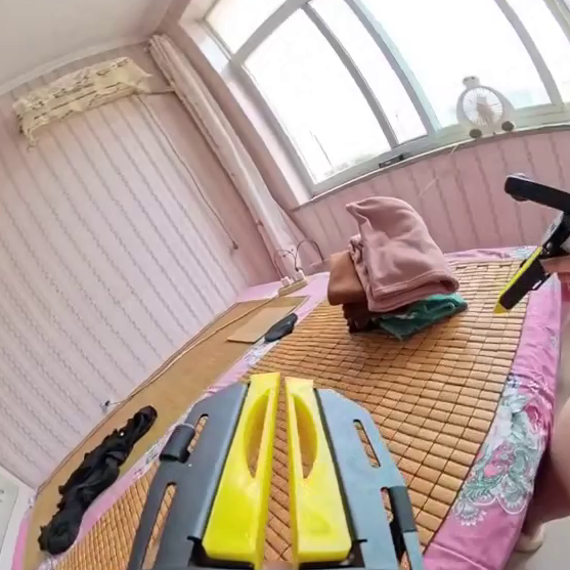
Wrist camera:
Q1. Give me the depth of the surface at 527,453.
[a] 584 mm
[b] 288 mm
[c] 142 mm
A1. b

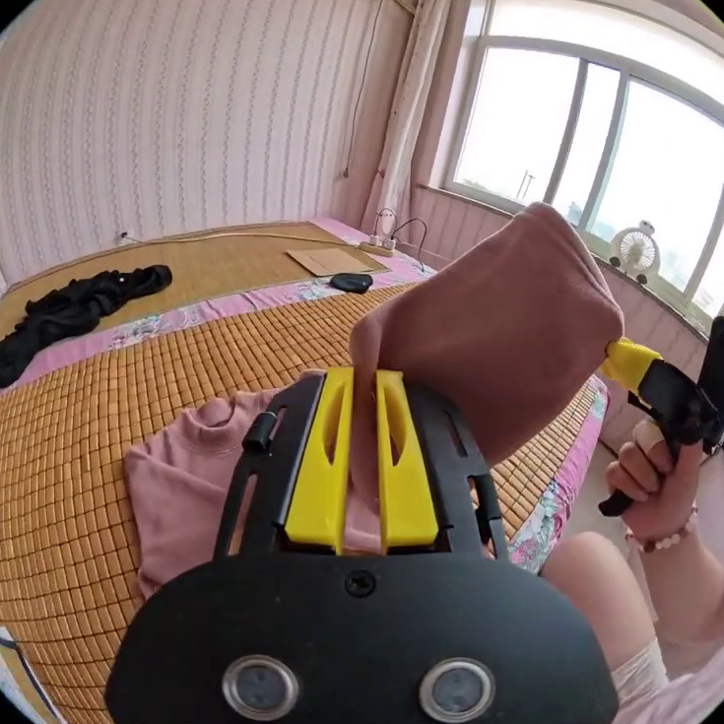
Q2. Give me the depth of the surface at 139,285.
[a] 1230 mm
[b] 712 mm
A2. b

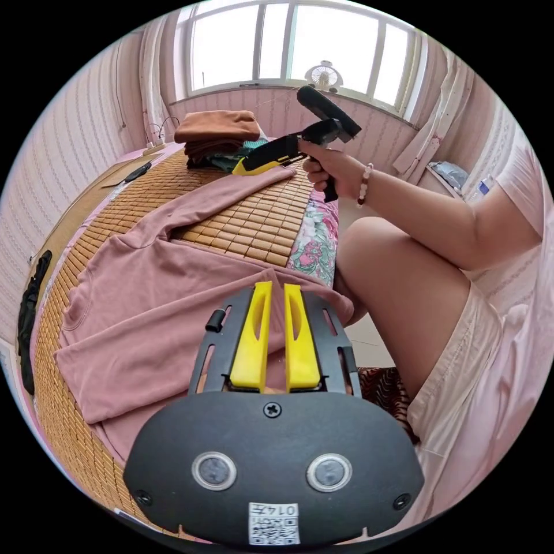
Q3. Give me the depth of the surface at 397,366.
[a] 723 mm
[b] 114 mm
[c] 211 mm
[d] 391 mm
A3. c

